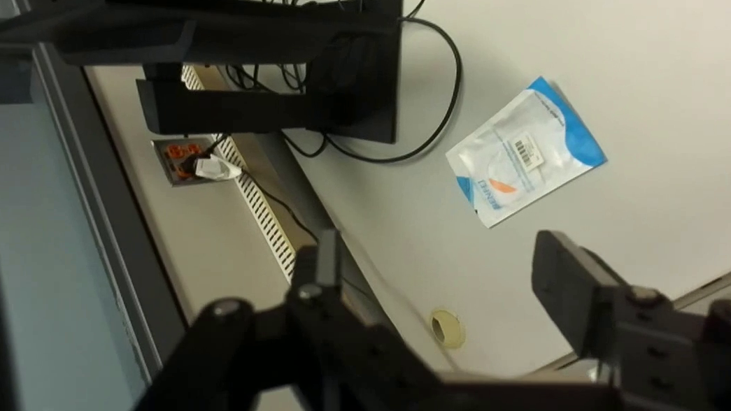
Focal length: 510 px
From the camera, how far is the point at x=569, y=38 in centimetres?
54.3cm
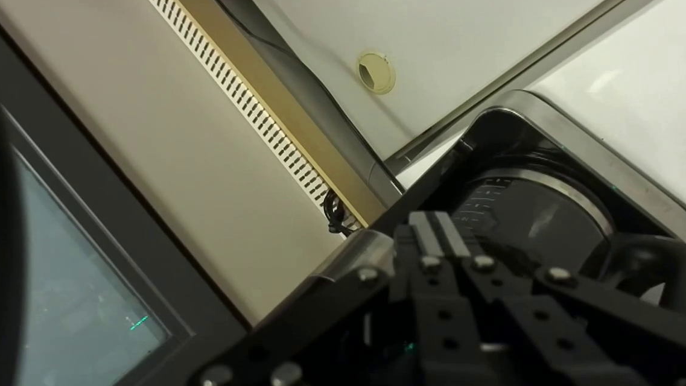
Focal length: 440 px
From the camera, how far is the point at x=44, y=322 in centimetres?
50.6cm
